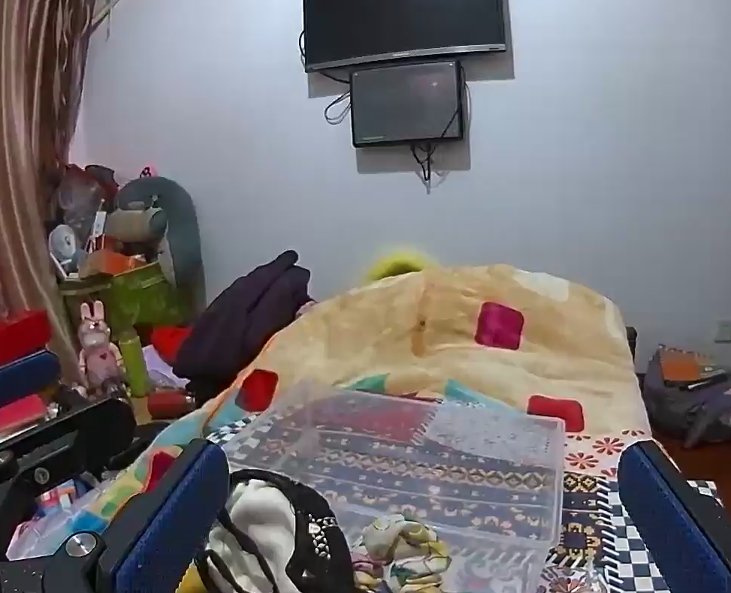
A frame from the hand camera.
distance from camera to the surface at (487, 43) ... 137 centimeters
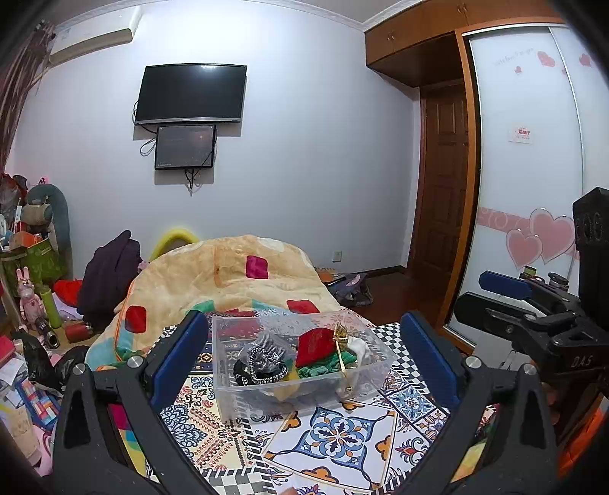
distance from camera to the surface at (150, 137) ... 117 centimeters
